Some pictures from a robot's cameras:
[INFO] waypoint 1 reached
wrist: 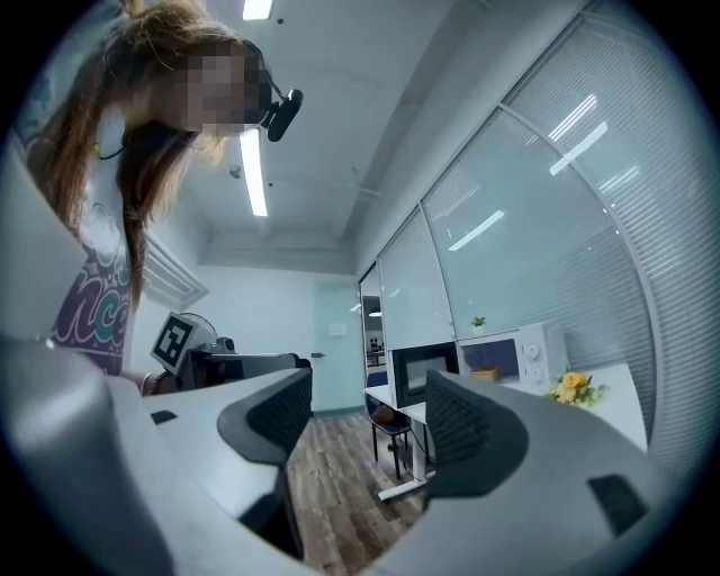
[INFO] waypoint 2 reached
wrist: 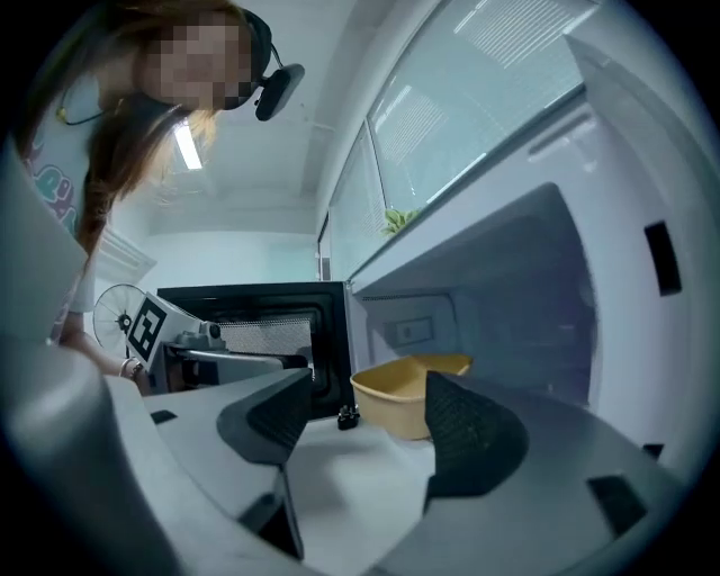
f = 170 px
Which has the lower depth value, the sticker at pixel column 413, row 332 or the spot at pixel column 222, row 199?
The sticker at pixel column 413, row 332
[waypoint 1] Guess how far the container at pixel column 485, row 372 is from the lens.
~1.8 ft
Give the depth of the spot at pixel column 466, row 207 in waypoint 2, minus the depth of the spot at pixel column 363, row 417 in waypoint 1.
-6.9 ft
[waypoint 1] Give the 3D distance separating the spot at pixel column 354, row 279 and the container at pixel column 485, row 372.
~9.2 ft
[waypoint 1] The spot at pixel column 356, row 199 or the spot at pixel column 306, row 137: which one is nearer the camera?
The spot at pixel column 306, row 137
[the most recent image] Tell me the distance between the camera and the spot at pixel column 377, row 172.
~2.6 ft
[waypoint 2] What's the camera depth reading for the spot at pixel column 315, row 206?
~9.1 ft
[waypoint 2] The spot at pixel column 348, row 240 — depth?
~4.1 ft
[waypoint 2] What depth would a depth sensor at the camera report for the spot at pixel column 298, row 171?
~7.5 ft
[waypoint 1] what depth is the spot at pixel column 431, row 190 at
~4.5 ft
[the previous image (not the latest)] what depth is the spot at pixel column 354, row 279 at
~10.6 ft
